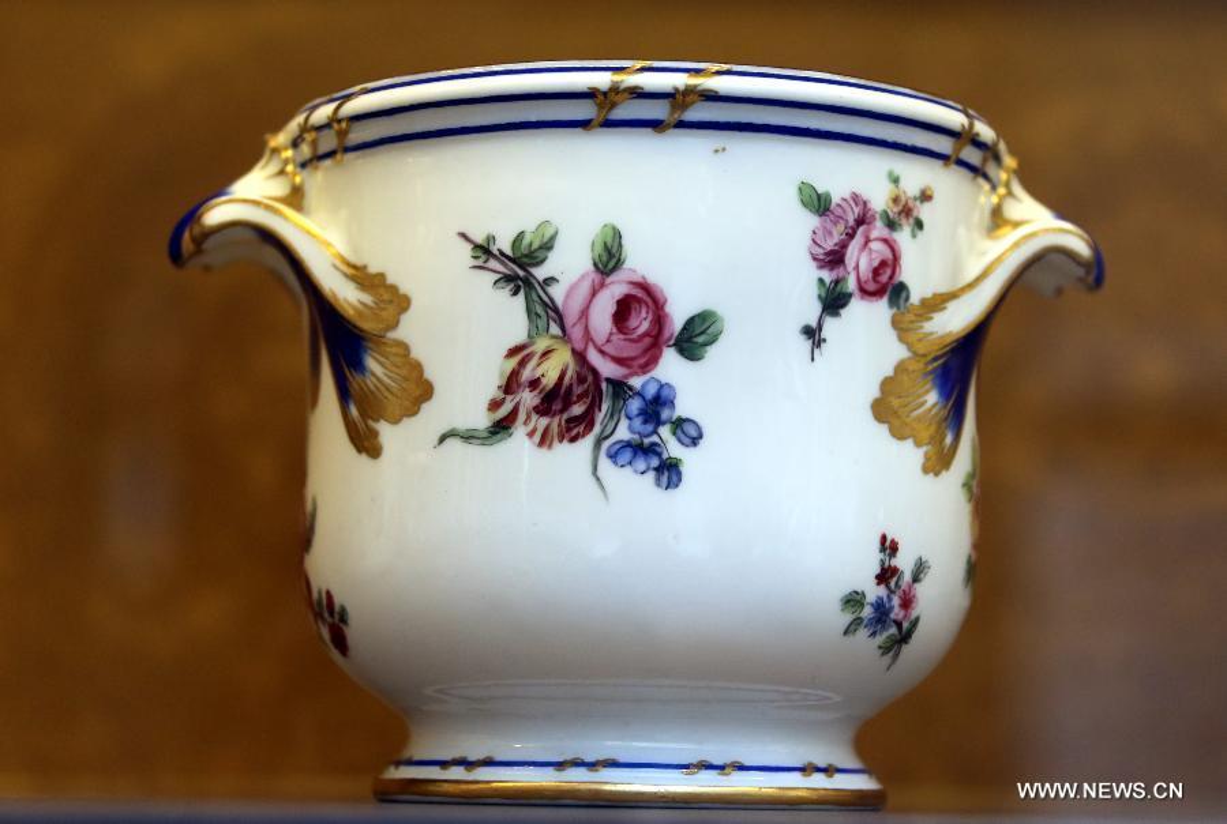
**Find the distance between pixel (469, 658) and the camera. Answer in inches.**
18.7

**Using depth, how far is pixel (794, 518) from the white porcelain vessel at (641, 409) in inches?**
1.2

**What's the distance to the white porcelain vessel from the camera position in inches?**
18.4

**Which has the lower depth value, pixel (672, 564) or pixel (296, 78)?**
pixel (672, 564)

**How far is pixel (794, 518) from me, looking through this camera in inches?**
18.5

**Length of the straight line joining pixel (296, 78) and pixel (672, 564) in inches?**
8.4

